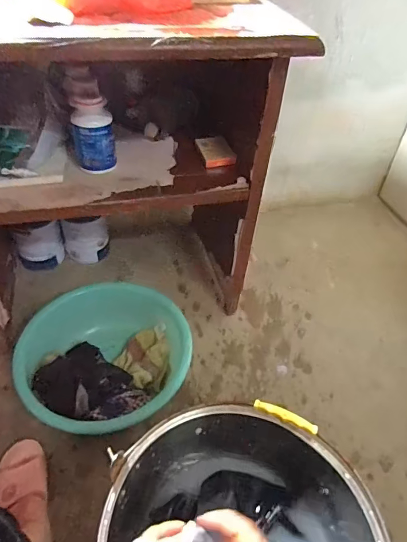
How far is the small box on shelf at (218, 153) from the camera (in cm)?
84.7
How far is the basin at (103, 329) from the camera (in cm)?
85.5
